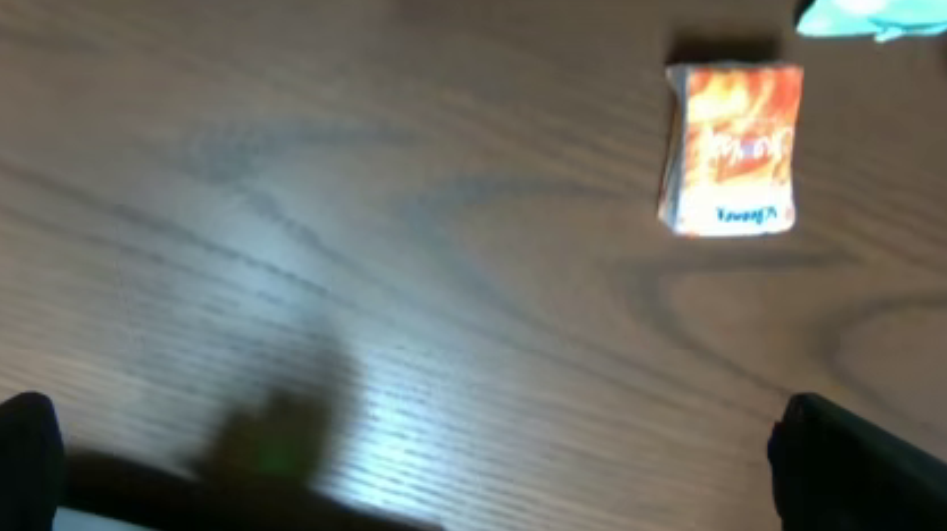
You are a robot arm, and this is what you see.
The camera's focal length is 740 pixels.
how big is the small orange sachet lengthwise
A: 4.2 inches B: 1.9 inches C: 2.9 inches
C
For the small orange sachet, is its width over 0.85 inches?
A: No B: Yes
B
